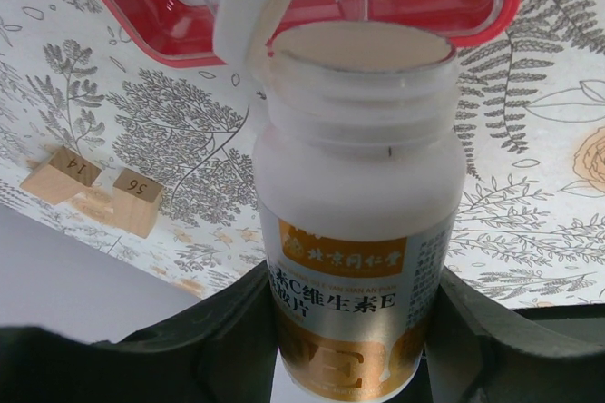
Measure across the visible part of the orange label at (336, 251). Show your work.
Real size ≈ 2.7 cm
Edge pixels: (281, 243), (403, 261)
Size in the image = √((403 - 281)² + (261 - 243)²) = 123 px
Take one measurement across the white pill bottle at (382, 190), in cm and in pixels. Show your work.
Real size ≈ 4.4 cm
Edge pixels: (259, 201), (462, 183)
Size in the image = √((462 - 259)² + (201 - 183)²) = 204 px
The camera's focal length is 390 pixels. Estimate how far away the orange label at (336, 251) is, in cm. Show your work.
Depth = focal length × real size / size in the image = 390 × 2.7 / 123 = 8.6 cm
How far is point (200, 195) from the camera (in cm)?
24.3
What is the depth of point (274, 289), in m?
0.11
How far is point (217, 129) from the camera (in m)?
0.18
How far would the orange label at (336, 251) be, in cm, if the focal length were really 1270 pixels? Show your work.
Depth = focal length × real size / size in the image = 1270 × 2.7 / 123 = 27.9 cm
